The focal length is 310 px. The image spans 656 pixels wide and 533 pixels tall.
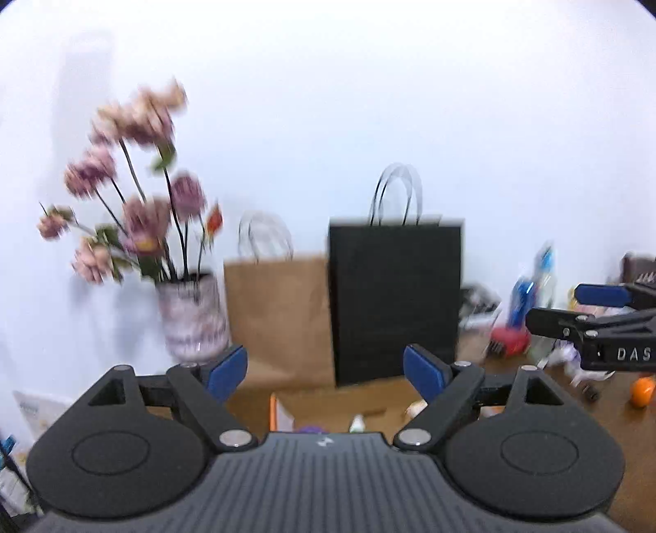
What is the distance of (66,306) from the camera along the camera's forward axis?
594 mm

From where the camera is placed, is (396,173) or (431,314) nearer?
(431,314)

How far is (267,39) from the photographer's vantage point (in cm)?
52.9

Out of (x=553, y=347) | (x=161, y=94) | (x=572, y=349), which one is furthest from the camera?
(x=553, y=347)

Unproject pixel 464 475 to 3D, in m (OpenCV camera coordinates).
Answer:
(0.026, 0.038, 0.044)

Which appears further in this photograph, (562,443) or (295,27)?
(295,27)

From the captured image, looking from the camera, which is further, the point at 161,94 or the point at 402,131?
the point at 402,131

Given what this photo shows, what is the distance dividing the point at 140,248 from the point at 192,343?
213 millimetres

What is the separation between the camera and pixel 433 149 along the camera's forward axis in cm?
62.4

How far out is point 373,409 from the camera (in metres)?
0.50

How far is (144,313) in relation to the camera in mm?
626

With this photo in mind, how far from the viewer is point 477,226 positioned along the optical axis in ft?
2.21

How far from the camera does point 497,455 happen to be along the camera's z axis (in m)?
0.05

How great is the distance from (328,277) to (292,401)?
0.790ft

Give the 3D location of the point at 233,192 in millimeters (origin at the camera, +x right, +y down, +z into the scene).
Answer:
(-193, -167, 597)

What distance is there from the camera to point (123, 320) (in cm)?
62.3

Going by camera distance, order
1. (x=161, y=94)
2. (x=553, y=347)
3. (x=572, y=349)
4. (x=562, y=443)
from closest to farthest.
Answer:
(x=562, y=443) → (x=161, y=94) → (x=572, y=349) → (x=553, y=347)

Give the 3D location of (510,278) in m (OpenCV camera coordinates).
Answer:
(0.492, 0.013, 0.715)

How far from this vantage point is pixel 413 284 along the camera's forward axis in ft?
1.84

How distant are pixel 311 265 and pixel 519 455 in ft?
1.80

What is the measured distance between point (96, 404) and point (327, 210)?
58.9 centimetres

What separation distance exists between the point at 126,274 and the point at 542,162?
1.11 m

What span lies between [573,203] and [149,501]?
3.470ft
